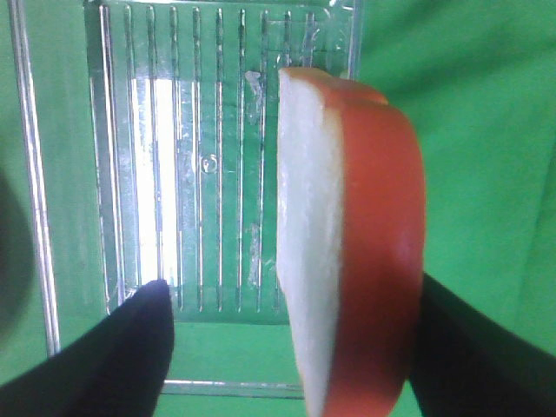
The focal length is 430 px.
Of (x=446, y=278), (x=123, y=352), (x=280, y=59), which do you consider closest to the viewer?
(x=123, y=352)

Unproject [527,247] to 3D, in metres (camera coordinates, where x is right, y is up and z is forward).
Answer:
(0.141, -0.031, 0.247)

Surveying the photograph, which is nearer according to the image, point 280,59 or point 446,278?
point 280,59

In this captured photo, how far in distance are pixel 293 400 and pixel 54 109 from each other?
21.6 centimetres

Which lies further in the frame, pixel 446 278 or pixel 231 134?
pixel 446 278

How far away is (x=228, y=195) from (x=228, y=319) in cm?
7.5

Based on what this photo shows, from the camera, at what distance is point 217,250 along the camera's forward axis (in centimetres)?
24.6

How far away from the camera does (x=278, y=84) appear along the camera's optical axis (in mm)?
225

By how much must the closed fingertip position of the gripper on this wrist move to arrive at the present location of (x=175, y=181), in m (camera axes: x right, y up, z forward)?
(-0.056, 0.038, 0.117)

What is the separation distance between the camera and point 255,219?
24.2 cm

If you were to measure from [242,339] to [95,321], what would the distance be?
0.09 meters

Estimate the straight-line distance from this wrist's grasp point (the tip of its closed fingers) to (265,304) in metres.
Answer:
0.14

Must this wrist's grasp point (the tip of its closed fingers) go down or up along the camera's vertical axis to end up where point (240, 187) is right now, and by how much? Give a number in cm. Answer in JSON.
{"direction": "up", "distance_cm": 3.4}

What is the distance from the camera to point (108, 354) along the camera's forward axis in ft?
0.26

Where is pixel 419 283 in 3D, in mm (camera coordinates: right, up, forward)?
(32, -20, 98)

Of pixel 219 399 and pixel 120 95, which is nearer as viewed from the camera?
pixel 120 95

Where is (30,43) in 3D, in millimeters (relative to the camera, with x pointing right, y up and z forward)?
(-121, 74, 216)

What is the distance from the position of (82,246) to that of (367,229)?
19.8 cm

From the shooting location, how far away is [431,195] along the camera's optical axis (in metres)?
0.24

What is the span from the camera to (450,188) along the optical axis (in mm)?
238

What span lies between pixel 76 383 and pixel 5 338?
234mm

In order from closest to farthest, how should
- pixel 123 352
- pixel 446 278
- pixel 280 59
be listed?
1. pixel 123 352
2. pixel 280 59
3. pixel 446 278

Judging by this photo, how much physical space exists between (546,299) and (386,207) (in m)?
0.21

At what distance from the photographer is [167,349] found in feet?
0.37

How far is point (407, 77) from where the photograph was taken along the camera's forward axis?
0.22m

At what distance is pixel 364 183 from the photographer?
0.325 ft

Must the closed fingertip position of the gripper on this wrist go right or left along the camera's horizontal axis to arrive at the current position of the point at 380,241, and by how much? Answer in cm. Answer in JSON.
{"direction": "right", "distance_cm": 2.3}
